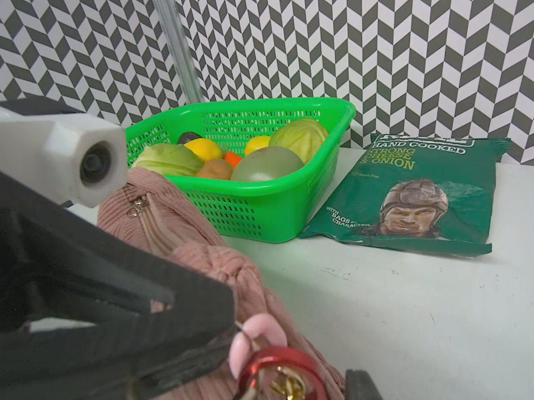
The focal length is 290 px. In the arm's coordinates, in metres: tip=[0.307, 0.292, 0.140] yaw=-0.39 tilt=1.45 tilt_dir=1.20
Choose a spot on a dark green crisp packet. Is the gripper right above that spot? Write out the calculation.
Dark green crisp packet: at (413, 199)
Where the gripper would land: (295, 386)
Error right in the image: about 0.127 m
Error up in the image: about 0.231 m
Image right, in the arm's axes = (cos(yaw), sin(yaw)) = (cos(-0.39), sin(-0.39)) = (0.925, -0.380)
Image up, in the arm's axes = (-sin(yaw), cos(yaw)) = (0.380, 0.925)
Move = error right * image right + error up * image up = 0.127 * (0.925, -0.380) + 0.231 * (0.380, 0.925) = (0.205, 0.165) m
Target = tip + move = (0.307, 0.292) + (0.205, 0.165) = (0.512, 0.457) m
Length of the move = sqrt(0.205^2 + 0.165^2) = 0.263 m
Lined up (within 0.02 m)? 0.263 >= 0.02, so no
